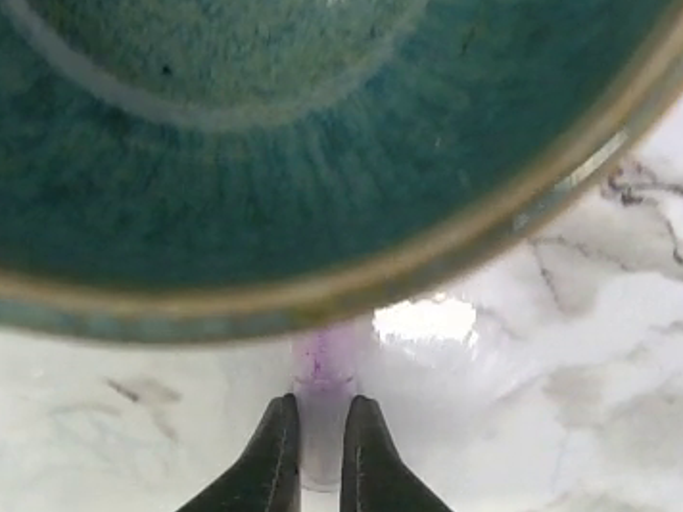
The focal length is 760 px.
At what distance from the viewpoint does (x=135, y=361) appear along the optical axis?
147 mm

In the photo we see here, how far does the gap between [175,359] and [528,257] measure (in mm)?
73

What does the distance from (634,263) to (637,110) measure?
0.10 meters

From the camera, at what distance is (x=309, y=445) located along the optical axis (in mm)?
156

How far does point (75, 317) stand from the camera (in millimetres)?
57

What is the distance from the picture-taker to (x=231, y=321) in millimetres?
59

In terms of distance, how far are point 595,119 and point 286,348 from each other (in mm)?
101

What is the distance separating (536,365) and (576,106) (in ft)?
0.34

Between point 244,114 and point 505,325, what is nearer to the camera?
point 244,114

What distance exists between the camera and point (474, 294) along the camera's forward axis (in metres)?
0.15

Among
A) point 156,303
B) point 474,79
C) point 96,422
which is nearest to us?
point 156,303

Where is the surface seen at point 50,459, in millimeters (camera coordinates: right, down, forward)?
(-59, 41, 151)

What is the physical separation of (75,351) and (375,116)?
7.4 cm

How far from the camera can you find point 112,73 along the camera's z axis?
122mm

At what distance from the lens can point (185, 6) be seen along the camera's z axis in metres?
0.12

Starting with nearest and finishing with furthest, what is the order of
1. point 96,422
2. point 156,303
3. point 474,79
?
point 156,303
point 474,79
point 96,422

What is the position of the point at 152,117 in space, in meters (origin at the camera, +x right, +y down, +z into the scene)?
(-0.030, -0.022, 0.123)

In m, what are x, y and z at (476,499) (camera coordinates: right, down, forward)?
(0.030, 0.055, 0.165)

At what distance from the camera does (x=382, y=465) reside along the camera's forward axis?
0.10 metres

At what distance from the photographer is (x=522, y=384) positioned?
15.8 cm

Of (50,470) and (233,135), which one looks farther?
(50,470)

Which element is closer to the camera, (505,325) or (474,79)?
(474,79)

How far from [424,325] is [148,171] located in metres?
0.07
